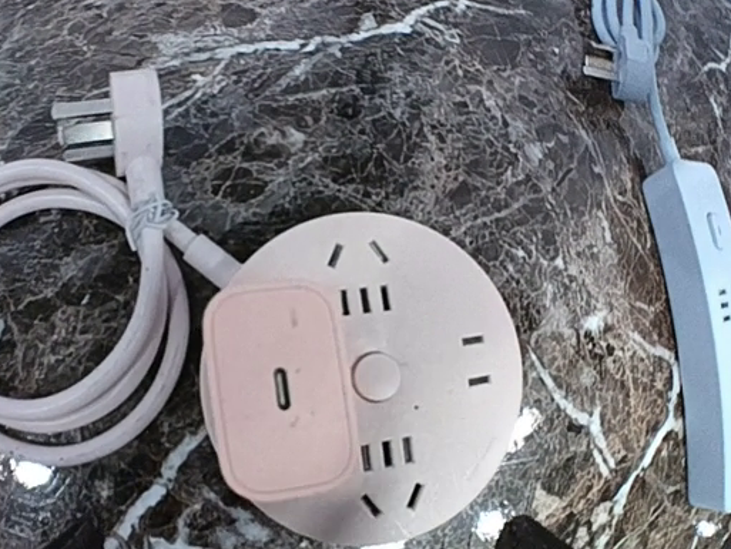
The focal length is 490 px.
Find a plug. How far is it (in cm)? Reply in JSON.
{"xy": [278, 407], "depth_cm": 9.1}
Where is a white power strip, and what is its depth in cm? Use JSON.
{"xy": [684, 196], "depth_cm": 17.8}
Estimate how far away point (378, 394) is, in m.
0.136
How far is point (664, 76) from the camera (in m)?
0.234
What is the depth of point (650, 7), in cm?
20.1
